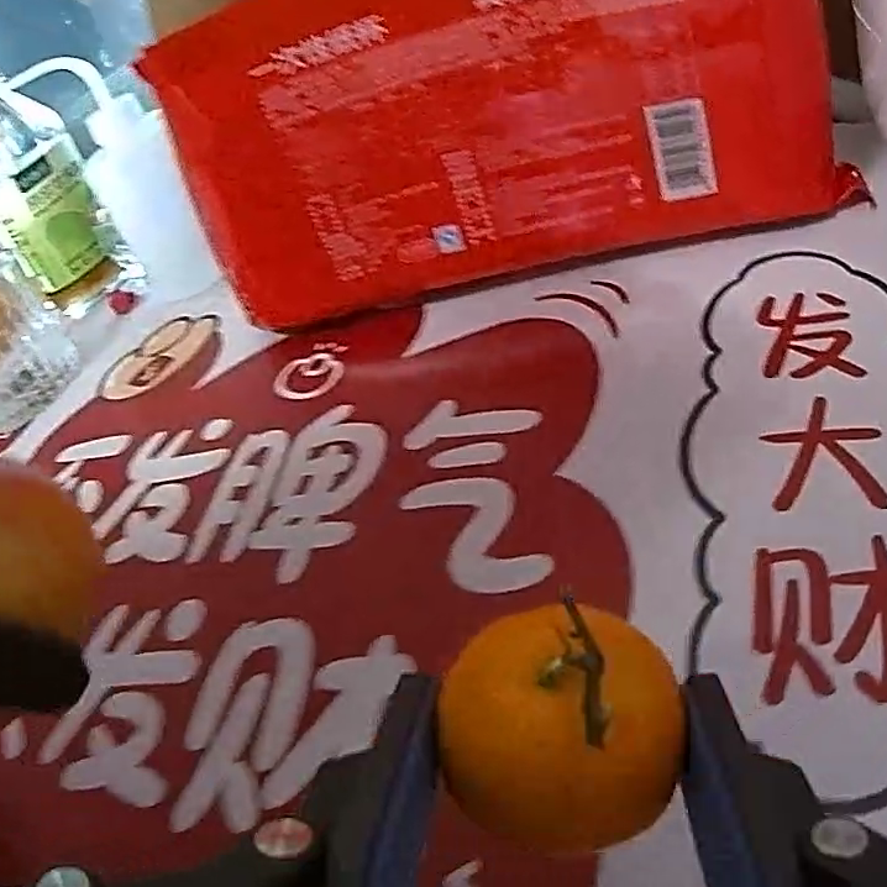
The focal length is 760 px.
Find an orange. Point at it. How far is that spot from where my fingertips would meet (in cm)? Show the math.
Where the fingertips would meet: at (563, 705), depth ≈ 12.9 cm
Orange: at (530, 776), depth ≈ 10.0 cm
Forward = object depth - fingertip depth = 10.0 - 12.9 = -2.9 cm
Right of the fingertips ≈ -0.5 cm
Down from the fingertips ≈ 0.2 cm
Distance = √(forward² + right² + down²) = √((-2.9)² + (-0.5)² + 0.2²) = 2.9 cm
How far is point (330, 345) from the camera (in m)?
0.327
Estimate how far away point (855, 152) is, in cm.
34.1
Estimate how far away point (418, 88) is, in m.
0.252
